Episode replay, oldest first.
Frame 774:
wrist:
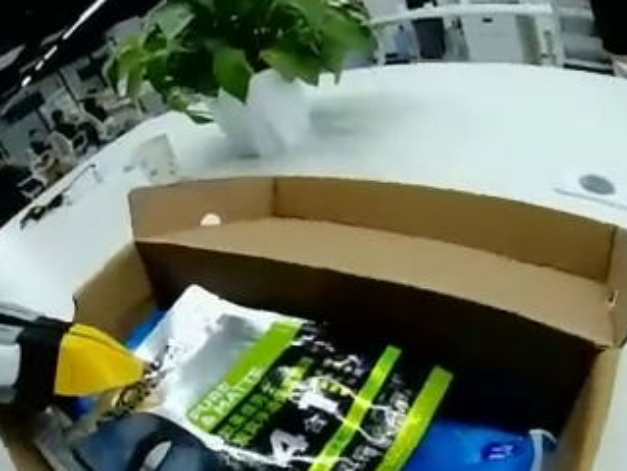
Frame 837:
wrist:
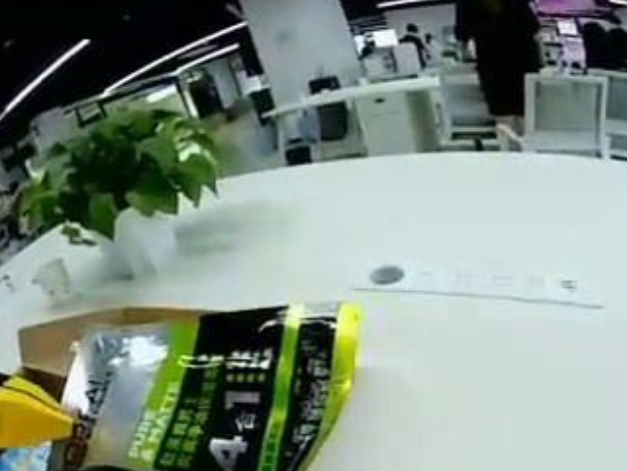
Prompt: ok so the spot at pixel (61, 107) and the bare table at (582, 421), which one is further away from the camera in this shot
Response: spot at pixel (61, 107)

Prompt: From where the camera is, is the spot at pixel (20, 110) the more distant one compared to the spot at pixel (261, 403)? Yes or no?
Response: yes

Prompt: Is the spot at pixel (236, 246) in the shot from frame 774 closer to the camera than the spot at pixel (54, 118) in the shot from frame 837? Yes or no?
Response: yes

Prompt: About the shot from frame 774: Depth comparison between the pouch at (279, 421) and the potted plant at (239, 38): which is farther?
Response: potted plant

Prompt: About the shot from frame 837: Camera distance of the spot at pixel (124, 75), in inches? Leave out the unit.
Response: 220.8

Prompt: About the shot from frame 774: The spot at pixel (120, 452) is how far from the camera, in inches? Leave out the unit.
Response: 5.8

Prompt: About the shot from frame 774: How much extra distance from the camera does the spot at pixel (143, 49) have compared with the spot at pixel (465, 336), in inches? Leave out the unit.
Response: 14.8

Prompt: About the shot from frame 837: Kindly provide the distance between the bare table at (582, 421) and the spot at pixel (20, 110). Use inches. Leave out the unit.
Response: 275.1

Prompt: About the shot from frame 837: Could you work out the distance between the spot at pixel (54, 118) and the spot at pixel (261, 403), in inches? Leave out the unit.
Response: 268.1

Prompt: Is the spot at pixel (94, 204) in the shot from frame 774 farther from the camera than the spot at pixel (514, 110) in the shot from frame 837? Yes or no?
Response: no

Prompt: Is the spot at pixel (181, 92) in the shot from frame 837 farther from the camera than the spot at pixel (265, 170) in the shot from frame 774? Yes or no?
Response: yes

